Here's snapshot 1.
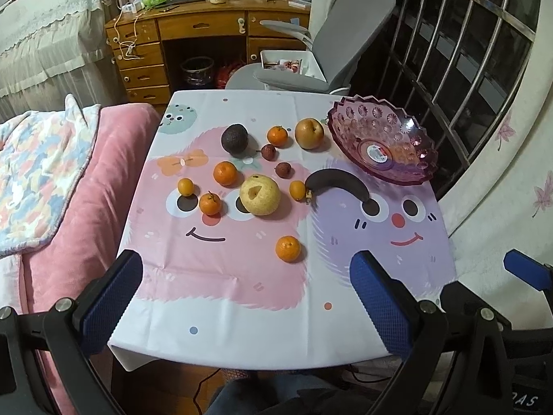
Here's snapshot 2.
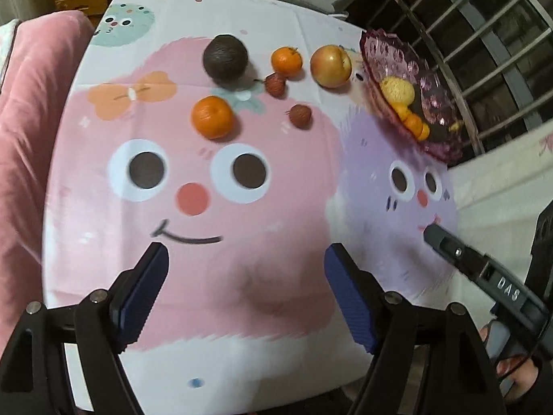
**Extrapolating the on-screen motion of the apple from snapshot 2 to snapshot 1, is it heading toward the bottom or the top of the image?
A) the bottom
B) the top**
A

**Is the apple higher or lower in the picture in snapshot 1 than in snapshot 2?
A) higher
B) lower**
B

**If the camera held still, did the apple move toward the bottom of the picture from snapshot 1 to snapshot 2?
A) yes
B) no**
B

